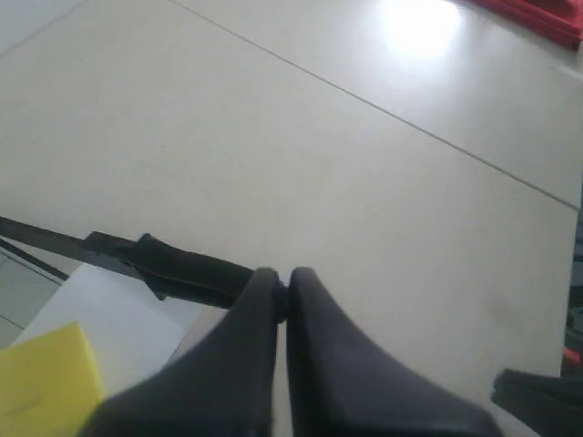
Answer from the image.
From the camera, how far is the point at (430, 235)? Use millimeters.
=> around 506 millimeters
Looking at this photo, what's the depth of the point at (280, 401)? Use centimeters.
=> around 38.2 centimeters
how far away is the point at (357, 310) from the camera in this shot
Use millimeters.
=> around 439 millimeters
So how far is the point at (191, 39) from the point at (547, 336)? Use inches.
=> around 21.7 inches
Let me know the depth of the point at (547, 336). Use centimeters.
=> around 47.0 centimeters
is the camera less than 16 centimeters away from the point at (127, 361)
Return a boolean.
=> false
